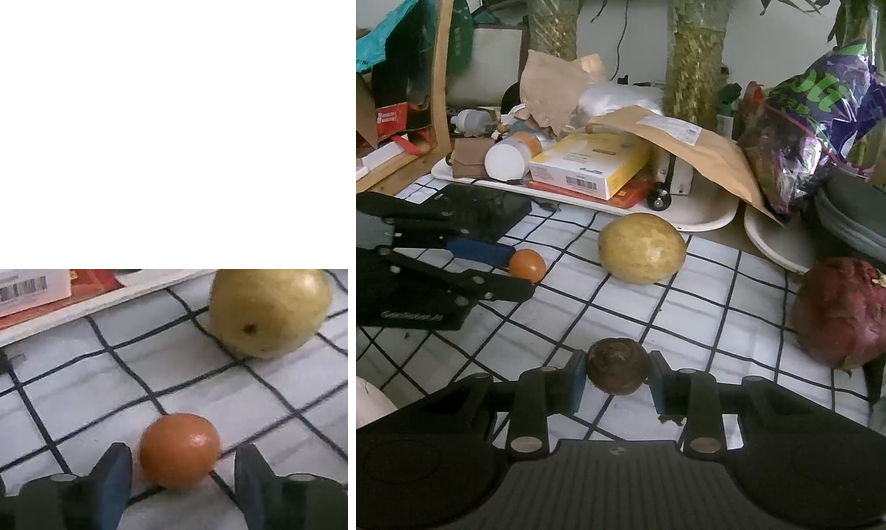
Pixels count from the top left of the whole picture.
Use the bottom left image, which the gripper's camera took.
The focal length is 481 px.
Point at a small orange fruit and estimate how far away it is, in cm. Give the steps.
Location: (179, 450)
Opposite edges: (179, 413), (179, 490)
Apparent size = 490 - 413 = 77 px
True size ≈ 2.7 cm
Depth = focal length * true size / apparent size = 481 * 2.7 / 77 = 16.9 cm
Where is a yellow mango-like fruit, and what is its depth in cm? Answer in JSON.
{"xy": [269, 297], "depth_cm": 19.1}
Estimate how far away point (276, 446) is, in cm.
18.0
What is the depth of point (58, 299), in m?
0.244
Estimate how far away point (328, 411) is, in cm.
19.5
